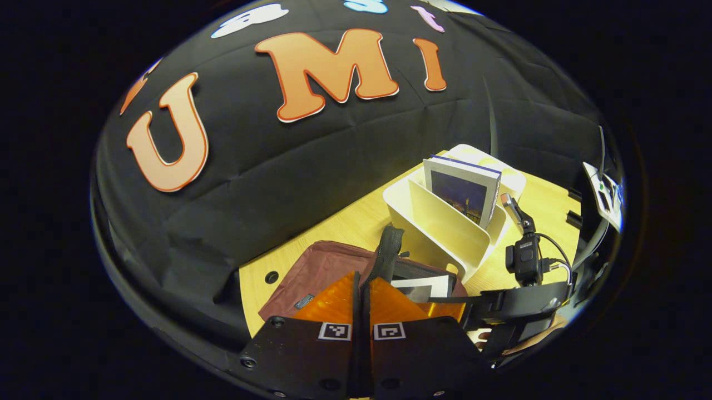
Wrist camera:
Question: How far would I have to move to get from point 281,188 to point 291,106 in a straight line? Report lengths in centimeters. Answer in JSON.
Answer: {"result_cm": 25.6}

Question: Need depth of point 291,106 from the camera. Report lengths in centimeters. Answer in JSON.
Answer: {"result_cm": 35.8}

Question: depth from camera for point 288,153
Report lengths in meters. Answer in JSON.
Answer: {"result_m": 0.432}

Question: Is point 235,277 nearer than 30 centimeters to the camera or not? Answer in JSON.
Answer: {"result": false}

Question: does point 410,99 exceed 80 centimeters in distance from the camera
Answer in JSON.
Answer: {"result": false}

